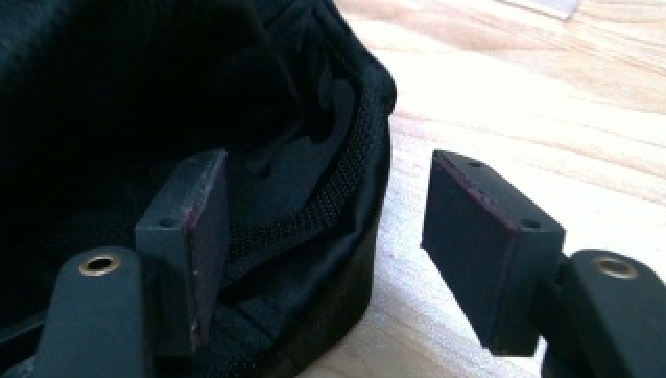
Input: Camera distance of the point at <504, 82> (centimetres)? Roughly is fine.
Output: around 17cm
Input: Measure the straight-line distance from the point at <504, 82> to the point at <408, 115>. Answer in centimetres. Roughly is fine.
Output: around 4cm
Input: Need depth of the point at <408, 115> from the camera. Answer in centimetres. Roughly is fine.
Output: around 16cm
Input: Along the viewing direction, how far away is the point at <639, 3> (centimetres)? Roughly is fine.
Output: around 18cm
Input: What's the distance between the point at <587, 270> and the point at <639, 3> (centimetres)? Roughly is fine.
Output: around 16cm
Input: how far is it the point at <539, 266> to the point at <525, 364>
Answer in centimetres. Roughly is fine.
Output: around 6cm
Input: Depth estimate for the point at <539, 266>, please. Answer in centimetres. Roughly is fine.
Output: around 8cm
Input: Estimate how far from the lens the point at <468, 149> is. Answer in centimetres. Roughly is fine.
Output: around 16cm
